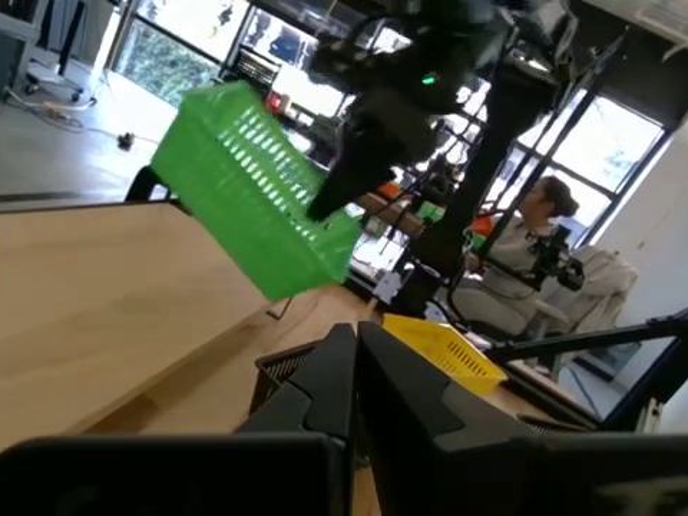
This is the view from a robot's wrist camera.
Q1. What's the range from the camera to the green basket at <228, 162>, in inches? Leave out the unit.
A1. 13.0

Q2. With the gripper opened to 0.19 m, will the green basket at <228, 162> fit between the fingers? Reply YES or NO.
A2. YES

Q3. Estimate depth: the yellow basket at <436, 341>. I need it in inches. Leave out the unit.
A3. 26.0

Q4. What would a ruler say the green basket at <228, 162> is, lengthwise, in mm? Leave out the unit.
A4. 164

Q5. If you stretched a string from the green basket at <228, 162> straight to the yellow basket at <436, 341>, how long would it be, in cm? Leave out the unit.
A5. 44.5

